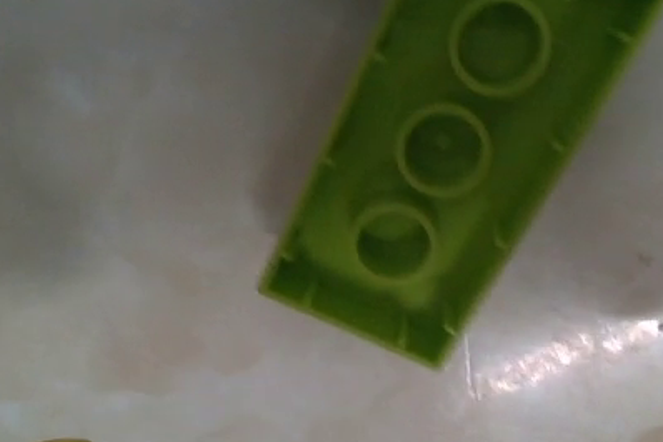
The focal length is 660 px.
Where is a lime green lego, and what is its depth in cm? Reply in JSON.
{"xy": [508, 32], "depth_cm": 8.7}
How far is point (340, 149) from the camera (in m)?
0.094
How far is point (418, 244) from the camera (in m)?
0.098
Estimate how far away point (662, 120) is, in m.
0.100
